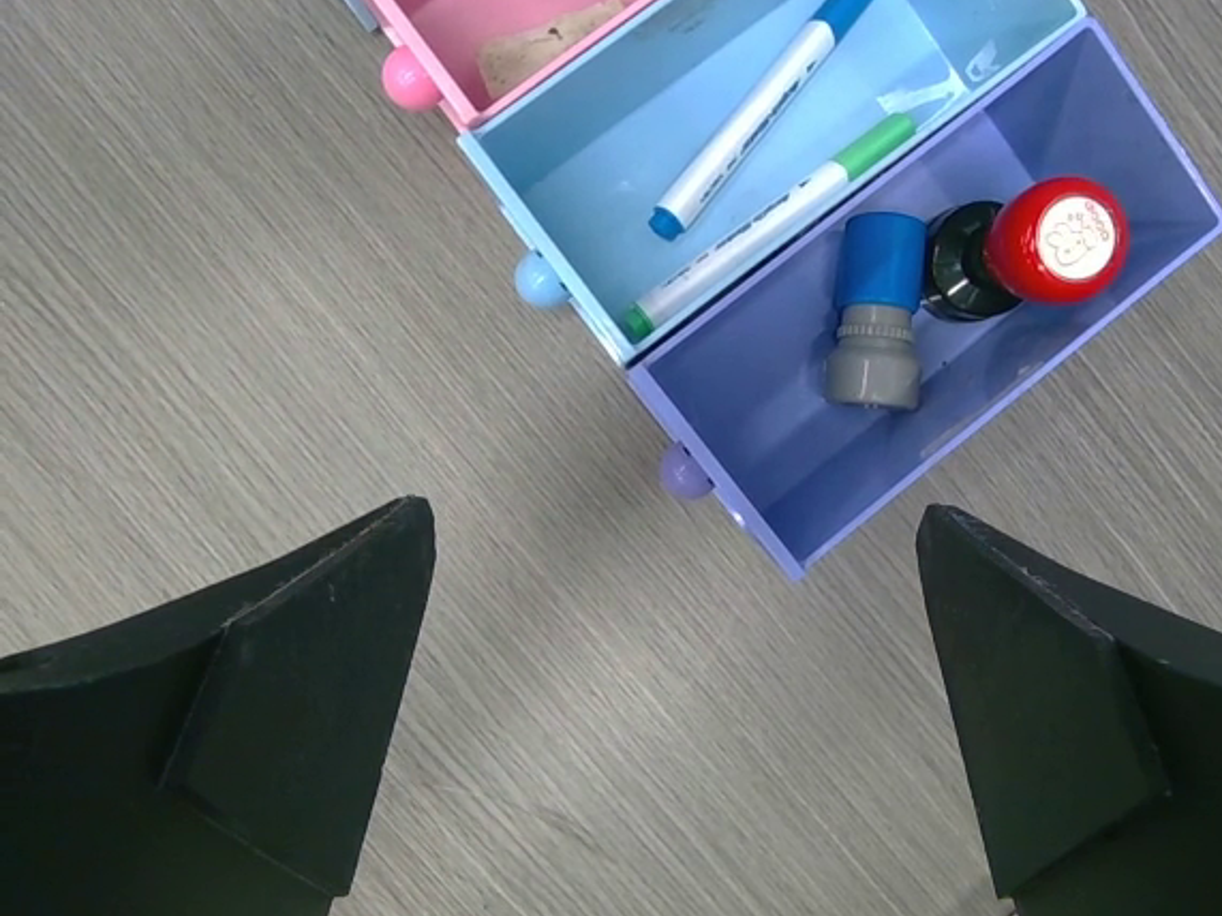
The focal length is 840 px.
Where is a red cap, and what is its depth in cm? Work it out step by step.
Pixel: (1058, 240)
Edge pixels: (1057, 178), (1057, 302)
Span in the image = 302 - 178 = 124 px
Physical span ≈ 3.4 cm
Depth = focal length × physical span / span in the image = 840 × 3.4 / 124 = 23.0 cm
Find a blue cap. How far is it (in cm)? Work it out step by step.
Pixel: (882, 240)
Edge pixels: (878, 305), (884, 213)
Span in the image = √((884 - 878)² + (305 - 213)²) = 92 px
Physical span ≈ 3.1 cm
Depth = focal length × physical span / span in the image = 840 × 3.1 / 92 = 28.3 cm
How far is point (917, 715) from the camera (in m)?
0.312
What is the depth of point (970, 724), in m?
0.122
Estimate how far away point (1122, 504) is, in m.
0.317
